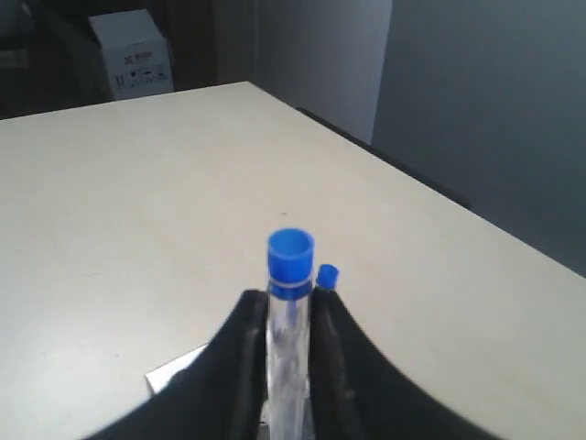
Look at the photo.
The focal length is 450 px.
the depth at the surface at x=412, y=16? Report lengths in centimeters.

Approximately 90.6 cm.

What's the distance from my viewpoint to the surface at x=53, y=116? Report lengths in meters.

Roughly 0.684 m from the viewpoint.

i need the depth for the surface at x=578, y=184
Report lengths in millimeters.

It's about 709 mm away.

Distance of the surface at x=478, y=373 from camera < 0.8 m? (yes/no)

yes

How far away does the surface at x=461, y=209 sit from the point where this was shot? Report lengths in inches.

Around 21.4 in.

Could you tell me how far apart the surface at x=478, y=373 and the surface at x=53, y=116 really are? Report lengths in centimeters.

That's roughly 65.6 cm.

